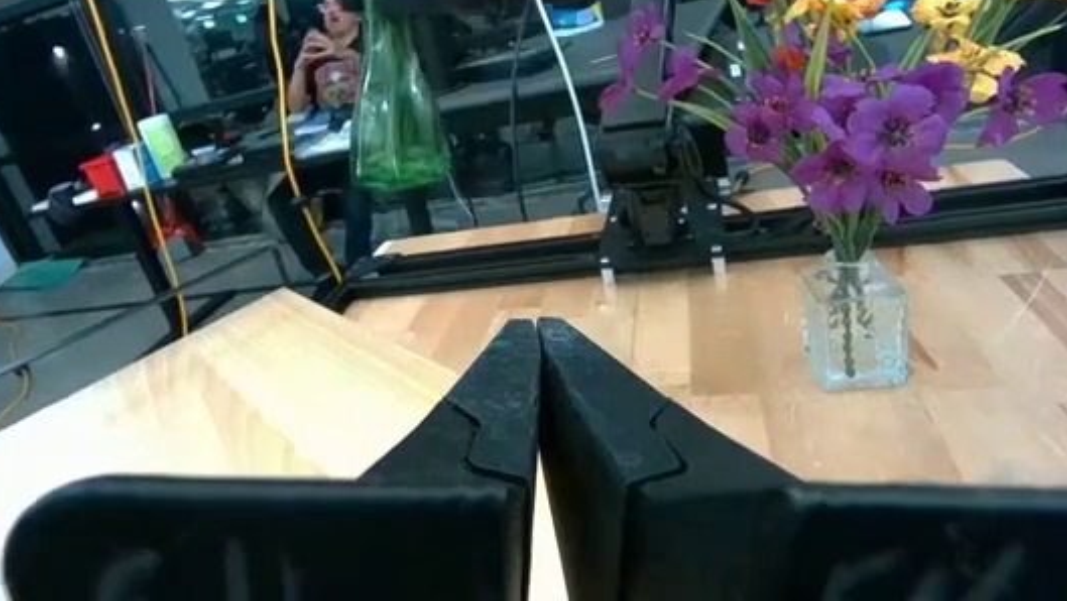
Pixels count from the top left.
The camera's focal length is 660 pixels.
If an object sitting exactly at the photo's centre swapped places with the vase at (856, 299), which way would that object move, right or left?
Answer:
right
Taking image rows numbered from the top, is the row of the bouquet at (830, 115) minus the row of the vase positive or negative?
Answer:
negative
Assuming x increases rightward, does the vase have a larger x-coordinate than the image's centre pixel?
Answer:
yes
